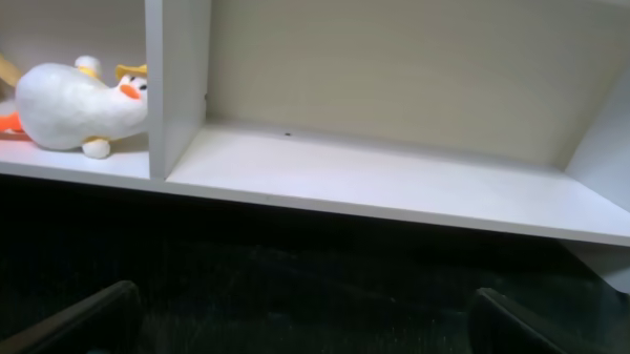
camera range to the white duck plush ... 11.5 inches
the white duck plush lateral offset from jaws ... left: 7.8 inches
